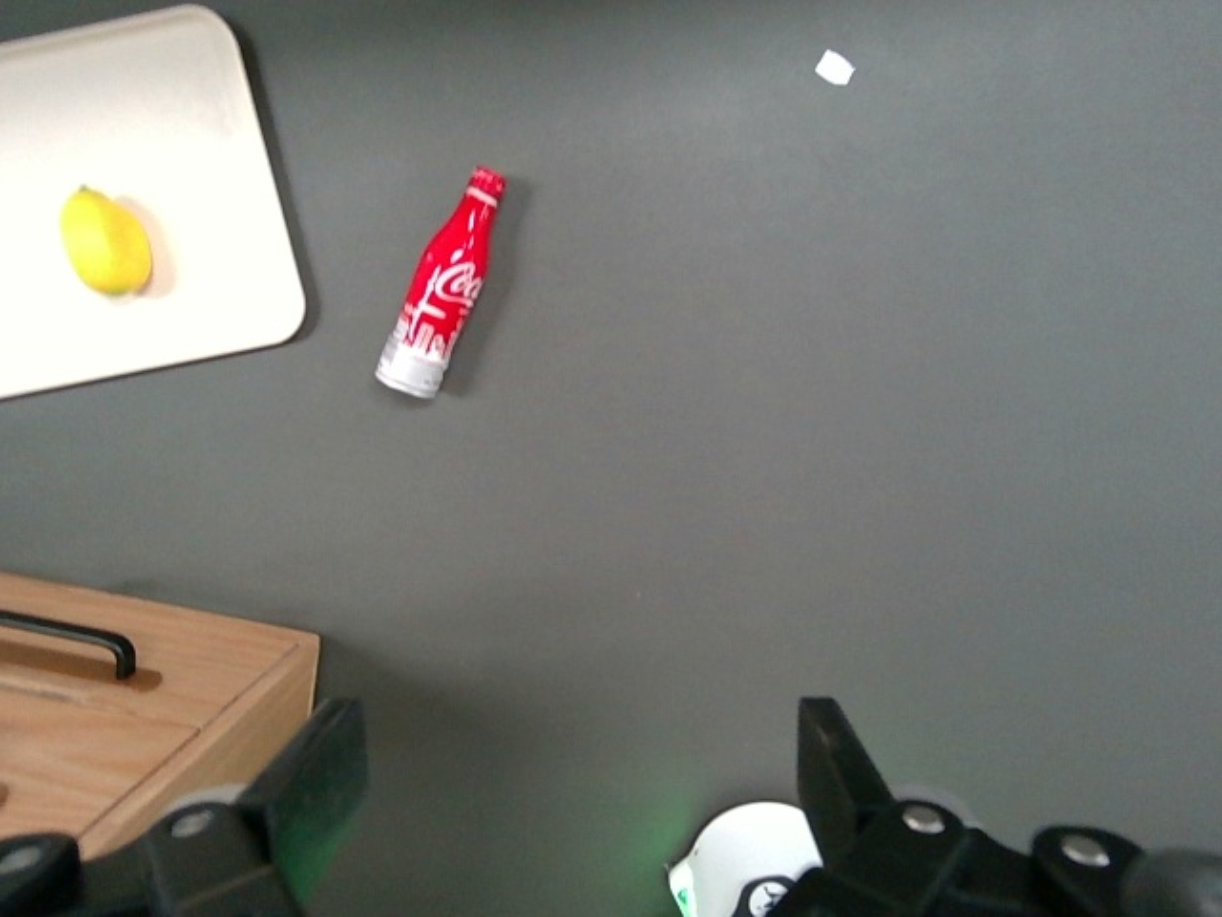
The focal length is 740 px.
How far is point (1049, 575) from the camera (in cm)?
63.8
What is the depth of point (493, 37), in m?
0.579
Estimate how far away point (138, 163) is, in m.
0.597
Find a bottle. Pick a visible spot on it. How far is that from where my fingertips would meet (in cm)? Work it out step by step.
Where the fingertips would meet: at (573, 712), depth ≈ 15.5 cm
Bottle: at (451, 268), depth ≈ 55.9 cm
Forward = object depth − fingertip depth = 55.9 − 15.5 = 40.4 cm
Right of the fingertips ≈ -11.8 cm
Down from the fingertips ≈ -19.9 cm
Total distance = √(forward² + right² + down²) = √(40.4² + (-11.8)² + (-19.9)²) = 46.6 cm
